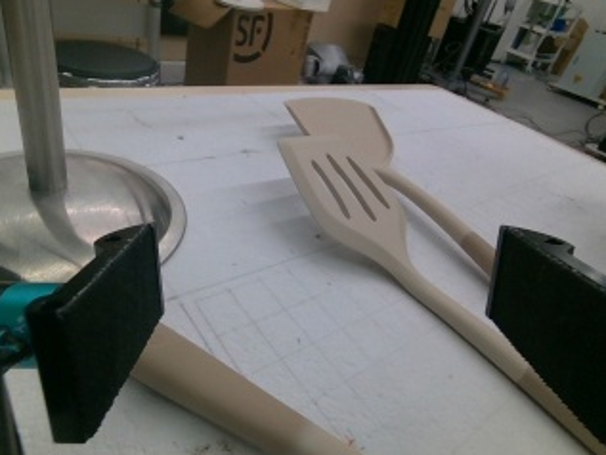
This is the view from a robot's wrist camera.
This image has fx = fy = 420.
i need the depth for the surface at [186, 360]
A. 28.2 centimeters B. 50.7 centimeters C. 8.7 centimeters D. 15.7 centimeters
D
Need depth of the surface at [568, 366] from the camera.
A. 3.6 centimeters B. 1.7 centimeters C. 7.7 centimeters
C
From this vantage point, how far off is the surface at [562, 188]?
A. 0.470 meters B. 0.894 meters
A
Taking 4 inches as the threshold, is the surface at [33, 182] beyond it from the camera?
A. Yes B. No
A
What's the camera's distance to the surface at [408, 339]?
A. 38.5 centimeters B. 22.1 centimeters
B
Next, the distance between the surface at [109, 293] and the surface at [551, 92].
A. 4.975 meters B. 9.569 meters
A
